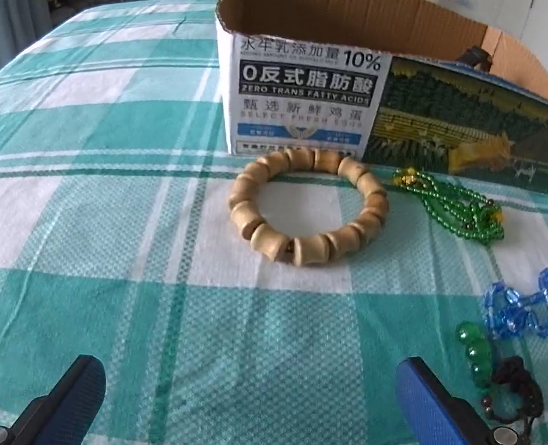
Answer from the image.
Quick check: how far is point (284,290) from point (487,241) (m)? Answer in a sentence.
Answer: A straight line from point (284,290) to point (487,241) would be 0.136 metres long.
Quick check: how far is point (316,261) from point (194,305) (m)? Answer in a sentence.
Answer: A straight line from point (316,261) to point (194,305) would be 0.059 metres long.
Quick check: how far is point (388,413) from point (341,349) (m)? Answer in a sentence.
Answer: A straight line from point (388,413) to point (341,349) would be 0.033 metres long.
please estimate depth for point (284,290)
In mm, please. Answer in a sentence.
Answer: Along the camera's viewing axis, point (284,290) is 159 millimetres out.
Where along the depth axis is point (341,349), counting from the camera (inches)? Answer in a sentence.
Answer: Point (341,349) appears at a camera distance of 5.5 inches.
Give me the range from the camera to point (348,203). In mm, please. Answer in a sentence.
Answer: Point (348,203) sits 205 millimetres from the camera.
